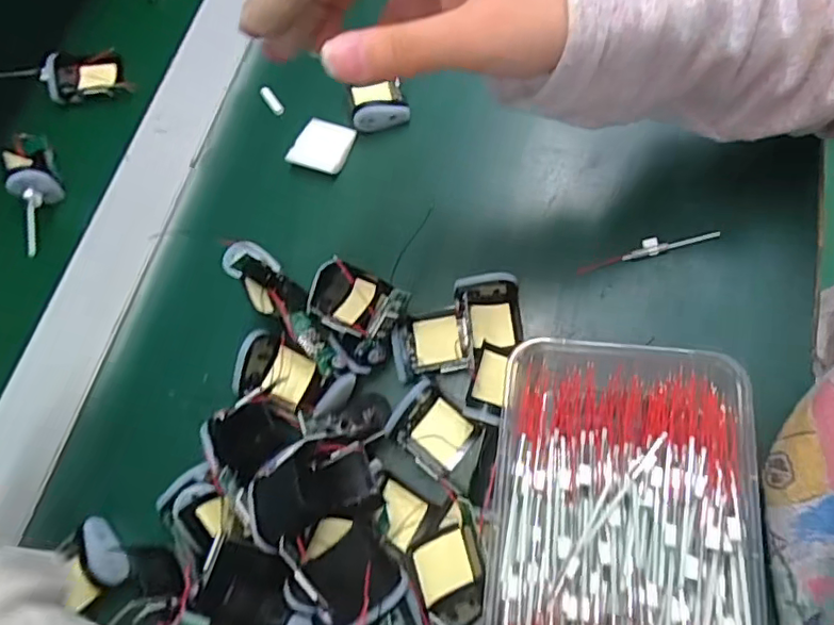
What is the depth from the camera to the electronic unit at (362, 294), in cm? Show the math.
Edges: (312, 283), (395, 323)
True span across the view ≈ 5.1 cm
Span in the image = √((395 - 312)² + (323 - 283)²) = 92 px
Focal length ≈ 590 px
Distance from the camera = focal length × true span / span in the image = 590 × 5.1 / 92 = 32.7 cm
